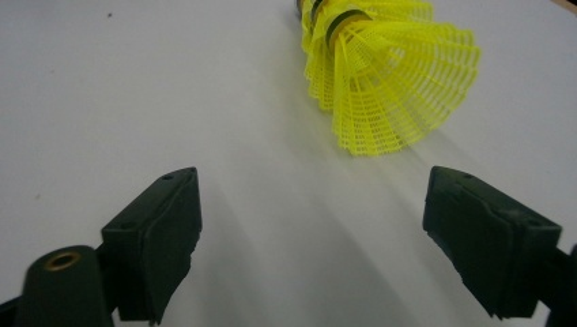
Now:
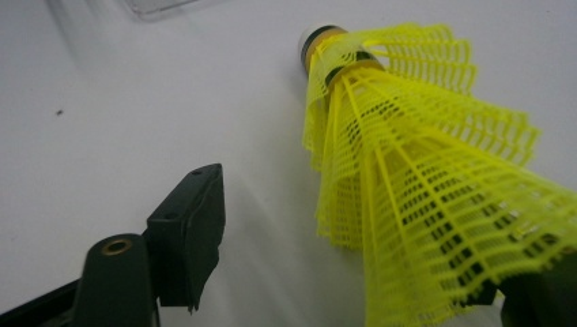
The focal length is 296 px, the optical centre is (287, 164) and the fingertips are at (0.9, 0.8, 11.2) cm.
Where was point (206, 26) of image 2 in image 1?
out of view
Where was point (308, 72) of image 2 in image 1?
[300, 10]
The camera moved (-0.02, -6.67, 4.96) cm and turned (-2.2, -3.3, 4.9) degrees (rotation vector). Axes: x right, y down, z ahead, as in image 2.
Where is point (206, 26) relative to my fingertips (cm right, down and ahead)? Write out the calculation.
Same point in image 1: out of view, so can't triangulate
Depth ≈ 17.3 cm
Right of the camera = (x - centre x) × depth / focal length = (206 - 287) × 17.3 / 296 = -4.7 cm
Down from the camera = (y - centre y) × depth / focal length = (26 - 164) × 17.3 / 296 = -8.1 cm
Offset = (right, down, depth) - fingertips = (-4.7, -8.1, 17.3) - (0.9, 0.8, 11.2) = (-5.6, -8.9, 6.1) cm
If I closed now, would that point be between the fingertips? no
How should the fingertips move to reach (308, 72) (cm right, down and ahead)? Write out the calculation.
Same point in image 1: (300, 10)
Lens distortion: small
Corrected for the turn = (300, 10) rotated by (2.2, 3.3, -4.9) degrees = (304, -7)
Parallax in y = -7 - 72 = -79 px
Pixels from centre = -7 - 164 = -171 px
Depth = (focal length × move down - pixels from centre × move ahead) / parallax = (296 × (-6.67) - (-171) × 4.96) / (-79) = (-1974.32 - (-848.16)) / (-79) = -1126.16 / (-79) = 14.3 cm
Right of the camera = (x - centre x) × depth / focal length = (308 - 287) × 14.3 / 296 = 1.0 cm
Down from the camera = (y - centre y) × depth / focal length = (72 - 164) × 14.3 / 296 = -4.4 cm
Offset = (right, down, depth) - fingertips = (1.0, -4.4, 14.3) - (0.9, 0.8, 11.2) = (0.1, -5.2, 3.1) cm
If I closed now, would that point be between the fingertips? no
